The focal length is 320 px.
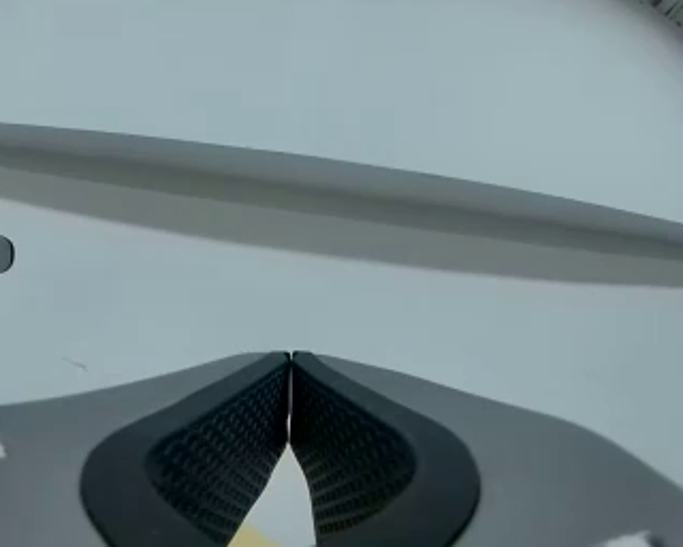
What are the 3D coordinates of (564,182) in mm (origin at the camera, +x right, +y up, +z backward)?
(529, 188, -674)

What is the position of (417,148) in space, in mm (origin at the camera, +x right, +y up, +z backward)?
(160, 249, -621)

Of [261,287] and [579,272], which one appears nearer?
[261,287]

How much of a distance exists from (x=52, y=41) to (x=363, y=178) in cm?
95.8

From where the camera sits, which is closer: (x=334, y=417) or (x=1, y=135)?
(x=334, y=417)

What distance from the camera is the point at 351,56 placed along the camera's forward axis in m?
0.652

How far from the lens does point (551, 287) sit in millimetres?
794

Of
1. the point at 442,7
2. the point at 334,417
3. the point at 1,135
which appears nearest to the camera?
the point at 334,417

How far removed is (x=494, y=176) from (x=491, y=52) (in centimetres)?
42.6

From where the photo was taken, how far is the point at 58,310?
0.579m

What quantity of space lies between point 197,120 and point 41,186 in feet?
1.691

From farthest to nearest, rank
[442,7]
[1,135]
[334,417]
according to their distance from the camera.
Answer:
[442,7] → [1,135] → [334,417]

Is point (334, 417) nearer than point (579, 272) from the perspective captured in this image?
Yes

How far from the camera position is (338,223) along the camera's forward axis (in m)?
0.734

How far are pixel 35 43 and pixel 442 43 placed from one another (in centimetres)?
118.0

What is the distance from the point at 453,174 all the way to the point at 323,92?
1.063ft

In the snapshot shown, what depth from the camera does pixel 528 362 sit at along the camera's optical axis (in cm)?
74.4

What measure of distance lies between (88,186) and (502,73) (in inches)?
44.65

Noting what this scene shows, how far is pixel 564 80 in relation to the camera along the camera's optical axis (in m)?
0.770

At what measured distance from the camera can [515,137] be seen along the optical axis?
67.6 centimetres

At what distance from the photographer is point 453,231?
30.62 inches

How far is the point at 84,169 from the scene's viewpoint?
2.122 feet

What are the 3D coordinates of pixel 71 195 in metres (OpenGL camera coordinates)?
(-0.680, 0.169, -0.629)
